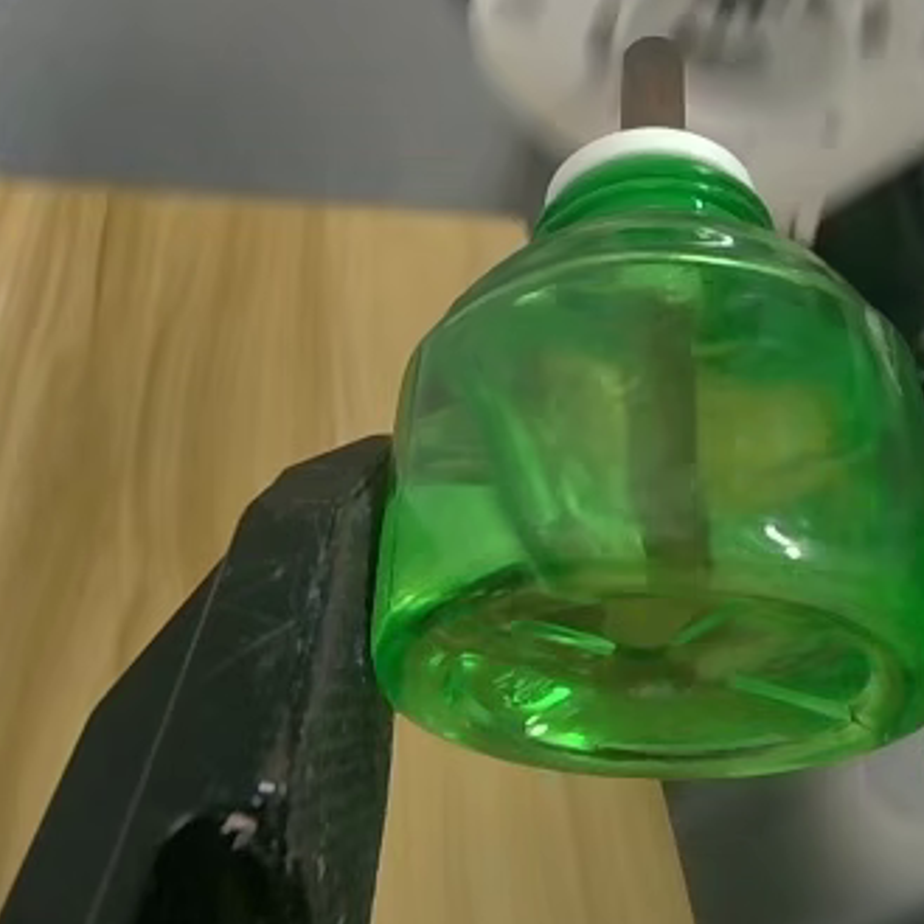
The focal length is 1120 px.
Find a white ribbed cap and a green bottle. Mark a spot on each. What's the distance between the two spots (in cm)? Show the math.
White ribbed cap: pixel (652, 141), depth ≈ 9.6 cm
Green bottle: pixel (664, 563), depth ≈ 6.8 cm
Difference across the image ≈ 3.1 cm
Depth difference = 9.6 - 6.8 = 2.8 cm
Total distance = √(difference across the image² + depth difference²) = √(3.1² + 2.8²) = 4.2 cm
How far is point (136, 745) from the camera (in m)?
0.062
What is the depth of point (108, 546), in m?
0.383
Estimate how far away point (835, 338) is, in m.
0.080
